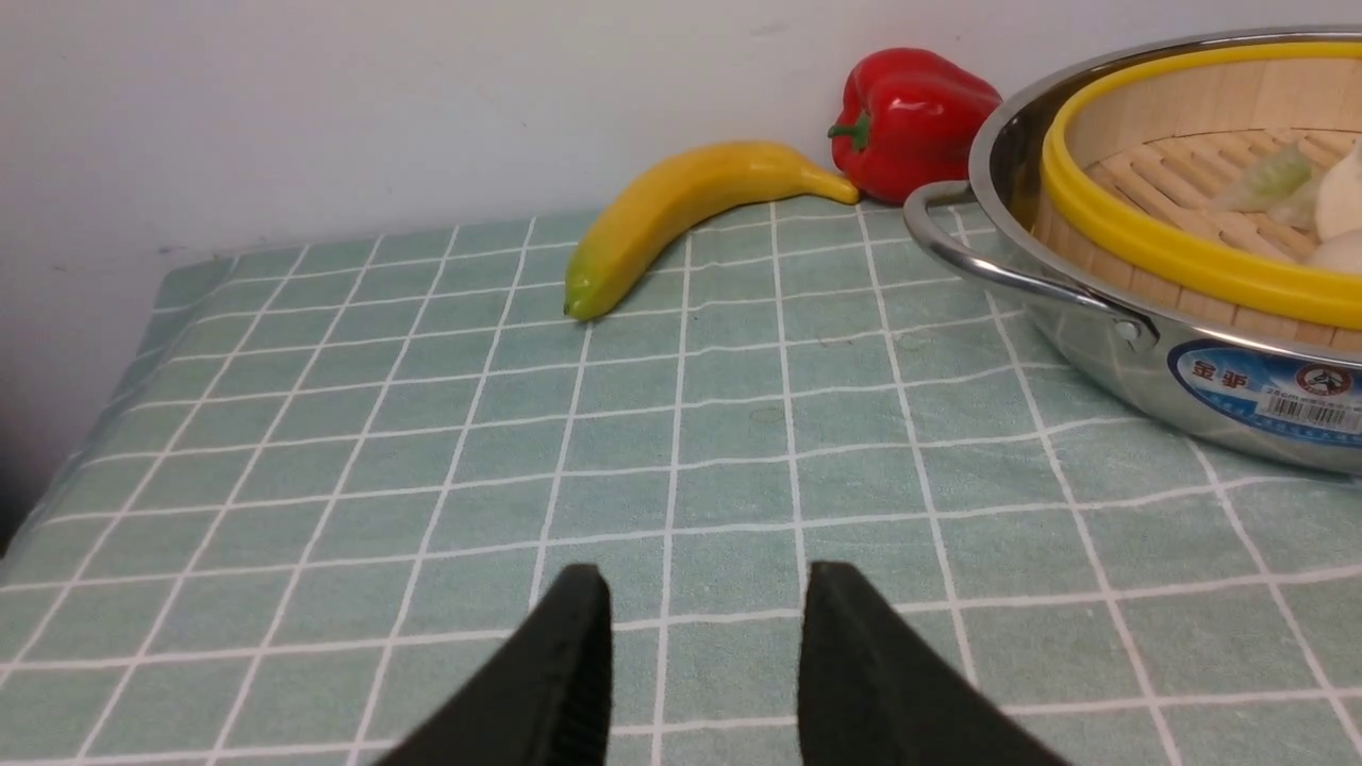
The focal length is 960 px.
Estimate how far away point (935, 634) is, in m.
0.297
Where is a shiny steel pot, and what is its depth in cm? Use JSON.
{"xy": [1260, 395], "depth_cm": 29.3}
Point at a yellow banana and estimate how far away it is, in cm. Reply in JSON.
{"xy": [720, 177], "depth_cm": 51.7}
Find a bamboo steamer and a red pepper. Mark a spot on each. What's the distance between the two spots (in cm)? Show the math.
Bamboo steamer: at (1161, 131), depth ≈ 44.7 cm
Red pepper: at (919, 104), depth ≈ 47.1 cm
Gap across the image ≈ 10.8 cm
Depth gap = 47.1 - 44.7 = 2.4 cm
Straight-line distance = √(gap across the image² + depth gap²) = √(10.8² + 2.4²) = 11.1 cm
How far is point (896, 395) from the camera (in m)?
0.390
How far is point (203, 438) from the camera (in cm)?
43.7
